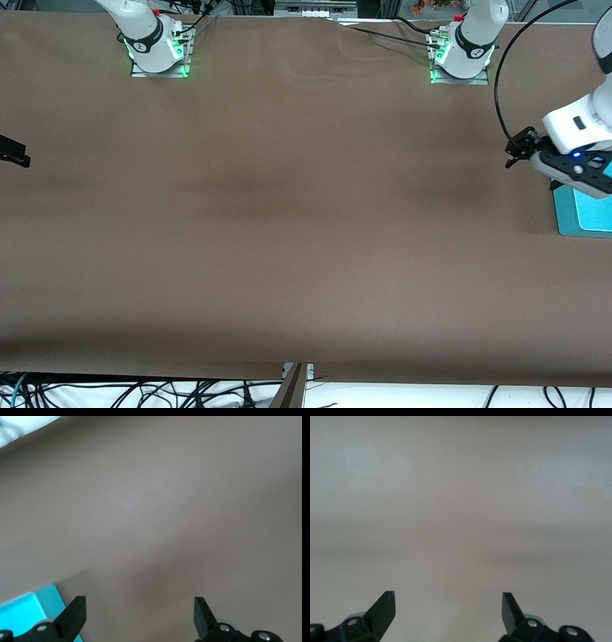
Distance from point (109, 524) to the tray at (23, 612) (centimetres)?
Roughly 35.8 centimetres.
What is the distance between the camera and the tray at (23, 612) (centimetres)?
I'd estimate 52.5 centimetres.
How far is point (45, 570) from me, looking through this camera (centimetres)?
I'd say 52.5 centimetres.
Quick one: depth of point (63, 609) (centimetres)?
About 49.8 centimetres.
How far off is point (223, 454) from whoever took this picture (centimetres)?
Point (223, 454) sits about 50.4 centimetres away.
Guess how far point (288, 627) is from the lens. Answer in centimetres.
Close to 53.1 centimetres.
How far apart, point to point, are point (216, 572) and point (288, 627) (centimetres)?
Close to 26.8 centimetres.
